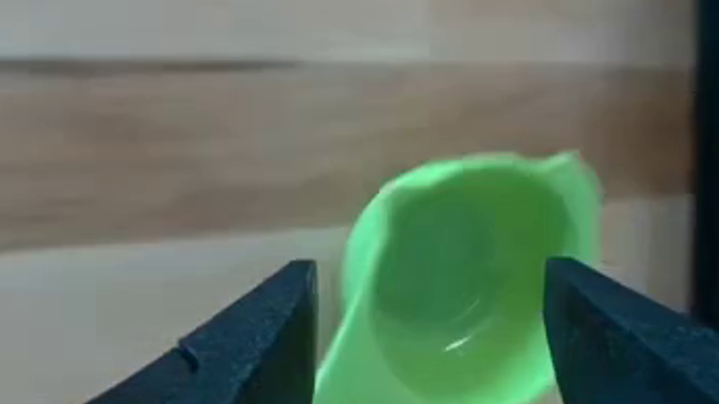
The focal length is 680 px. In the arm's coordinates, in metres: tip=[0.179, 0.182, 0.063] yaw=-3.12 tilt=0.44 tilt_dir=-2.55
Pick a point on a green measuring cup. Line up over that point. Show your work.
Green measuring cup: pixel (434, 367)
Going straight down, the gripper lands at: (305, 201)
Gap right in the picture ≈ 0.028 m
Gap up in the picture ≈ -0.042 m
Picture right, in the arm's axes = (cos(yaw), sin(yaw)) = (cos(-3.12), sin(-3.12)) = (-1.000, -0.022)
Picture up, in the arm's axes = (-sin(yaw), cos(yaw)) = (0.022, -1.000)
Move = gap right × picture right + gap up × picture up = 0.028 × (-1.000, -0.022) + (-0.042) × (0.022, -1.000) = (-0.029, 0.041) m
Goal = tip + move = (0.179, 0.182) + (-0.029, 0.041) = (0.150, 0.223) m
Distance to move = √((-0.029)² + 0.041²) = 0.050 m
Lined up before moving (within 0.02 m)? 0.050 ≥ 0.02, so no
